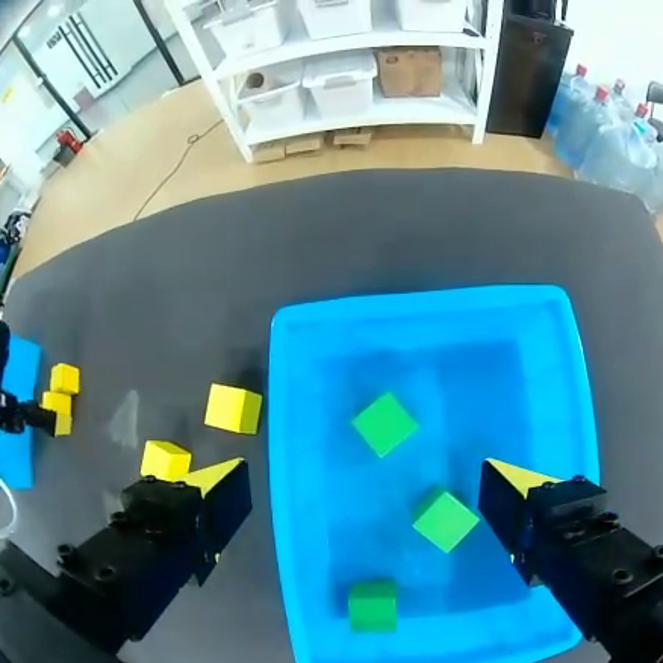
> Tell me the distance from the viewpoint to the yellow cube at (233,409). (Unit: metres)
roughly 0.201 meters
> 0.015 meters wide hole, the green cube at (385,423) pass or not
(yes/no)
no
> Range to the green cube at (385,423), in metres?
roughly 0.183 meters
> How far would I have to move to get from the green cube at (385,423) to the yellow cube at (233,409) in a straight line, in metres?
roughly 0.104 meters
